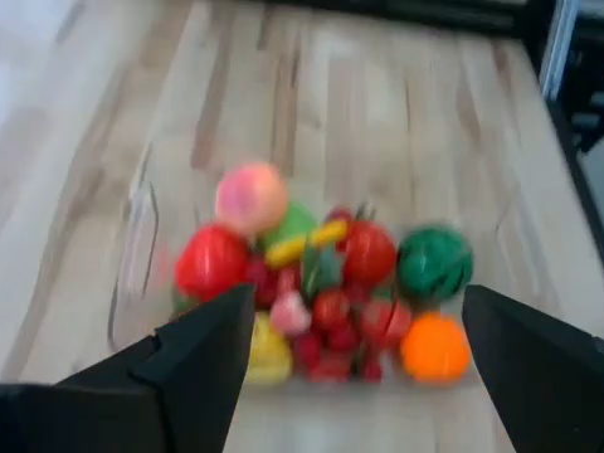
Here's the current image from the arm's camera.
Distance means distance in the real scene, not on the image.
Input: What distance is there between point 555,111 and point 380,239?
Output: 34.5 centimetres
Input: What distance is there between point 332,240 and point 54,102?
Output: 32.3 centimetres
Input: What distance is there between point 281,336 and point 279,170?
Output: 18.1 centimetres
